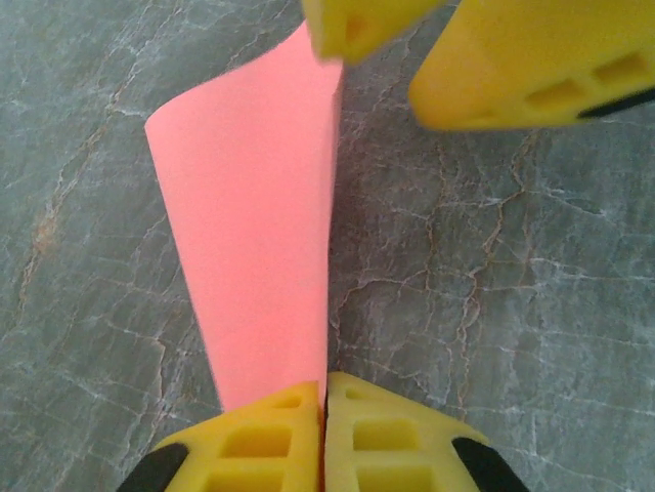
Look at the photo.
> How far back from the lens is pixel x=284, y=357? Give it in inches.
5
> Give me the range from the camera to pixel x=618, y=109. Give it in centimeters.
9
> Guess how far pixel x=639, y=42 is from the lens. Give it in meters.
0.07
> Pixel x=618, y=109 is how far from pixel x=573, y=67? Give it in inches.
1
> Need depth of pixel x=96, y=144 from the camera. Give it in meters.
0.17
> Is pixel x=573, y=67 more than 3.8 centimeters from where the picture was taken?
Yep.
